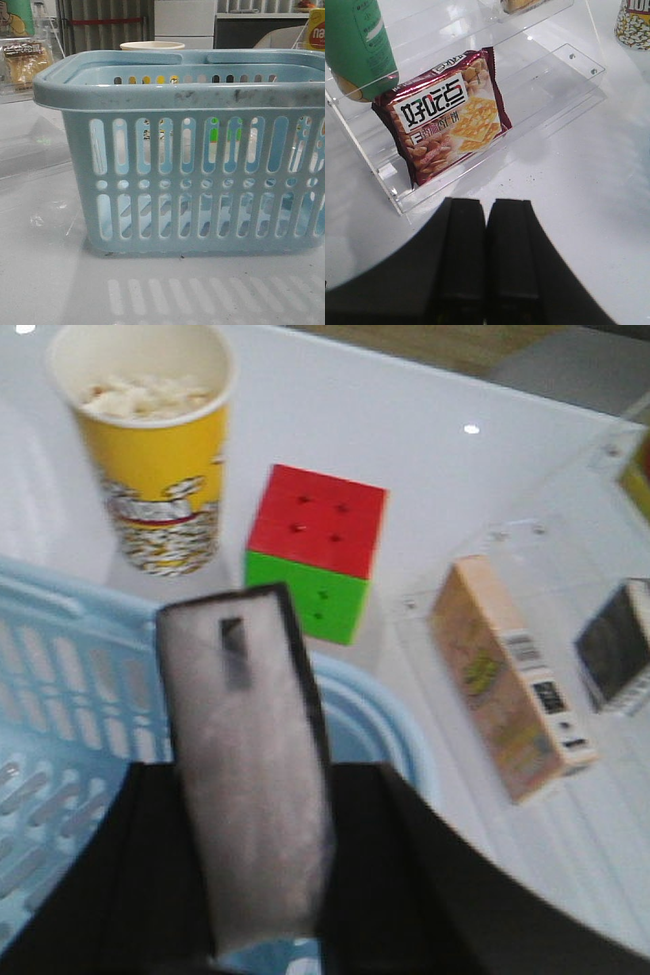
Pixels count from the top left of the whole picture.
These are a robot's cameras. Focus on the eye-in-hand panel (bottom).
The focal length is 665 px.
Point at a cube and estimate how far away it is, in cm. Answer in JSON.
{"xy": [312, 550], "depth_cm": 45.3}
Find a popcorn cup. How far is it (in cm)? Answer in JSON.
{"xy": [144, 447], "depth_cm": 40.5}
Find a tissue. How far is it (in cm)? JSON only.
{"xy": [246, 772], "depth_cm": 9.6}
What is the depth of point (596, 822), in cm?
46.2
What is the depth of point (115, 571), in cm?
54.9
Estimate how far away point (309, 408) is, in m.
0.668
